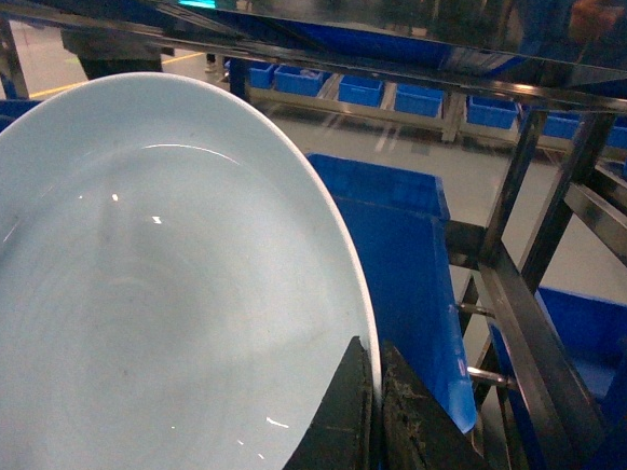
Does the tray seen at (x=162, y=299) sit beyond the 7 cm mark from the camera? (Y/N)
Y.
Estimate the distance from the camera to the point at (x=232, y=227). Report lengths in cm. Just the number.
12.9
How far do you reckon the point at (x=366, y=454) is from the point at (x=182, y=344)? Report lengths in cm. Just the number.
7.9
Which is nearest the camera out of the point at (x=140, y=154) and the point at (x=366, y=454)?
point at (x=366, y=454)
